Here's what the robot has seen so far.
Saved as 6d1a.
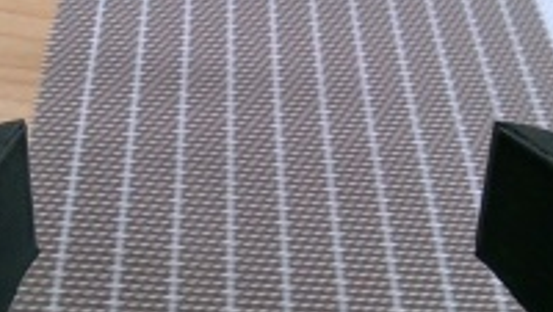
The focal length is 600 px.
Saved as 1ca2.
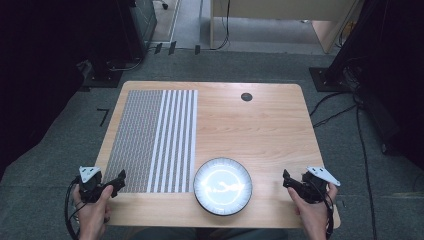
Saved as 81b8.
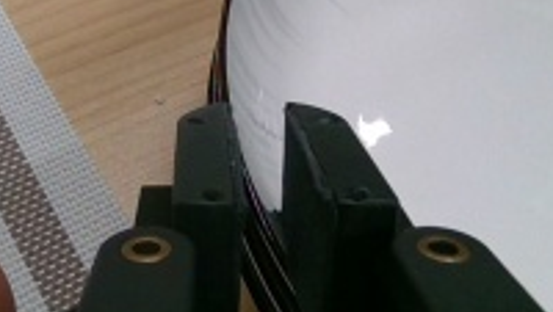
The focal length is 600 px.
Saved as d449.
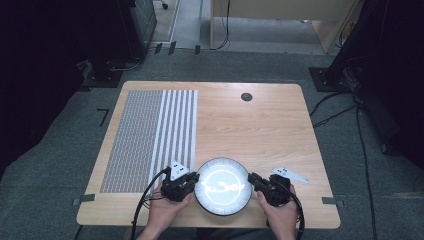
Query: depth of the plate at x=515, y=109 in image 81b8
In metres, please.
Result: 0.184
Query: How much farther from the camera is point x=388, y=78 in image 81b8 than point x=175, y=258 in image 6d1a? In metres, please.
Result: 0.039
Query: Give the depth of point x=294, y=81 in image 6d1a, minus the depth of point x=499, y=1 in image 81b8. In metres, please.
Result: -0.027
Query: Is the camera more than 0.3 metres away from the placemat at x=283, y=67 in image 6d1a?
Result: No.
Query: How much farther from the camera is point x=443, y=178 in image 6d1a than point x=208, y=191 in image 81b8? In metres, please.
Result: 0.086
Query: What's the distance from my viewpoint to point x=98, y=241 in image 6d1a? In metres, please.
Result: 0.134
